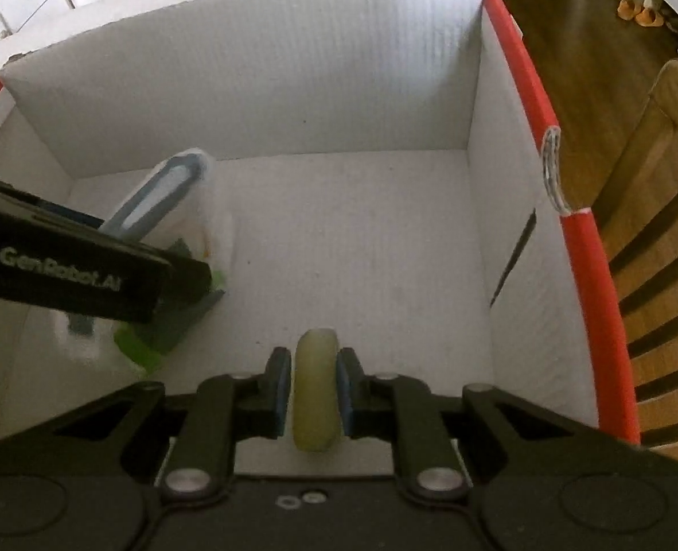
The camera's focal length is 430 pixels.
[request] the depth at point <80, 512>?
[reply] The camera is 4 centimetres from point <80, 512>.
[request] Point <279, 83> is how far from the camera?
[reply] It's 20 centimetres away.
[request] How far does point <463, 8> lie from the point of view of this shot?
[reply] Maybe 16 centimetres.
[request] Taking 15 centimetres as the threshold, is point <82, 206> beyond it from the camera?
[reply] yes
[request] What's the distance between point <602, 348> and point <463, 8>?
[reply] It's about 15 centimetres.
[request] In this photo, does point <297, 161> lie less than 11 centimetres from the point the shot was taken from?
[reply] no
